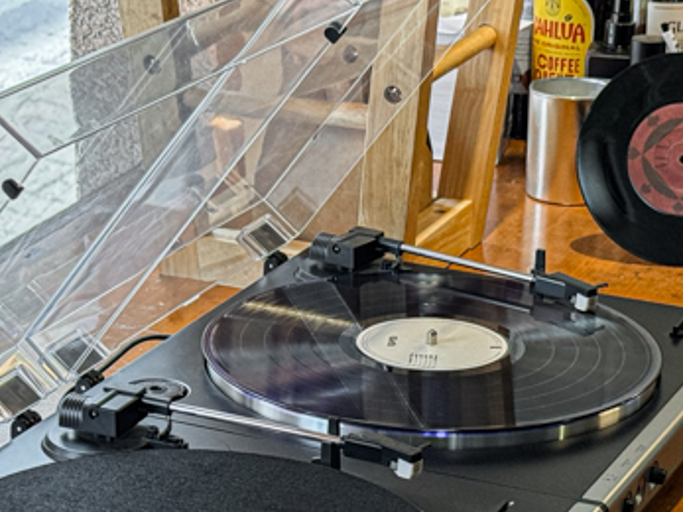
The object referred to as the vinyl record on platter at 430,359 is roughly 1 foot long.
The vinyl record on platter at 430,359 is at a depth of 6 feet.
